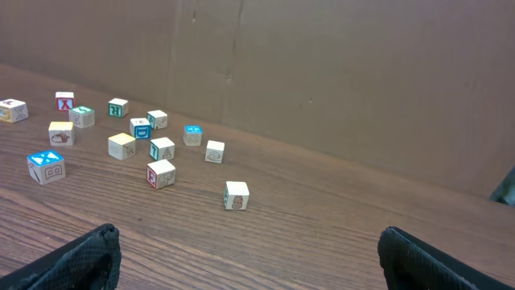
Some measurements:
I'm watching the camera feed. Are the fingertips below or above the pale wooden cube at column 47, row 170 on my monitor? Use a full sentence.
The fingertips appear below the pale wooden cube at column 47, row 170 in the photo.
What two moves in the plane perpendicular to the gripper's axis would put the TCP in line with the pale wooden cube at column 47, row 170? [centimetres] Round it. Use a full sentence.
To center the pale wooden cube at column 47, row 170 on the tool axis, the gripper moves 27 centimetres to the left and 10 centimetres down.
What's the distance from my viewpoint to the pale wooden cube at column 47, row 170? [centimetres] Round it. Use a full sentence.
Seen from the camera, the pale wooden cube at column 47, row 170 lies at a depth of 34 centimetres.
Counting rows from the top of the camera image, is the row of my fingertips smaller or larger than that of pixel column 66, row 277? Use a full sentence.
The row number is smaller for the fingertips.
